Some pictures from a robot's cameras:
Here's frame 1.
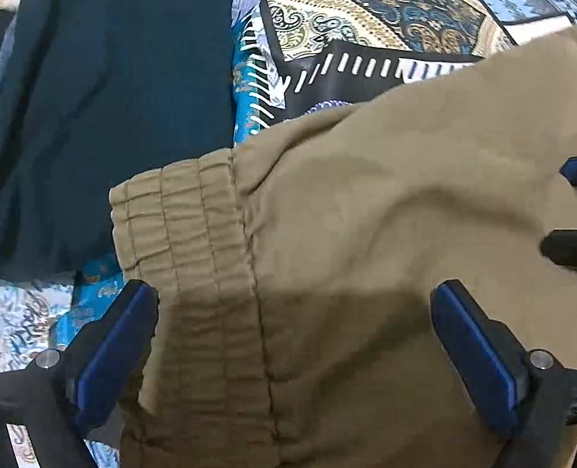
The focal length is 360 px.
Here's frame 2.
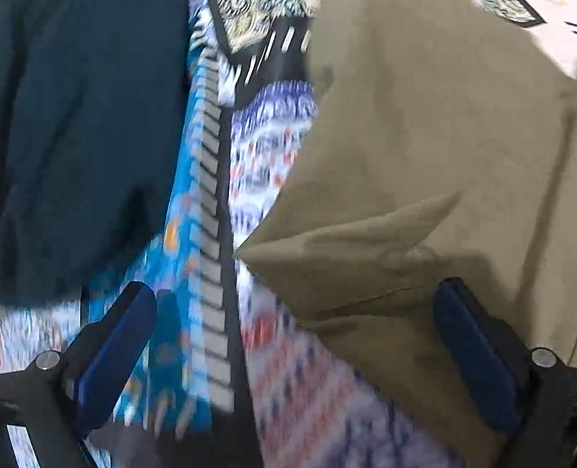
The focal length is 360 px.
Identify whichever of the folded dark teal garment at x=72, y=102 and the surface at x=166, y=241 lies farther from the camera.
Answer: folded dark teal garment at x=72, y=102
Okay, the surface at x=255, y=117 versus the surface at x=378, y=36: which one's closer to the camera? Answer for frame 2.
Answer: surface at x=378, y=36
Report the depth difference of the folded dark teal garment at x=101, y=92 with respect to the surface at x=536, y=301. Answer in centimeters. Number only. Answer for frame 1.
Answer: 9.8
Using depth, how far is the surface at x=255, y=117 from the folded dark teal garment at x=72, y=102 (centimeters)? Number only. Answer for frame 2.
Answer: 16.0
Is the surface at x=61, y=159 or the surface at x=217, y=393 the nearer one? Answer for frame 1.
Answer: surface at x=217, y=393
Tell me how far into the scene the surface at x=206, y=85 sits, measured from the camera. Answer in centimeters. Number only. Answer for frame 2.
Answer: 17.7
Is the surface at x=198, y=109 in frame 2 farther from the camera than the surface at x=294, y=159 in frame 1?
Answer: Yep.
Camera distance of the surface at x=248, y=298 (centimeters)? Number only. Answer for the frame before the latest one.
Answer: 12.0
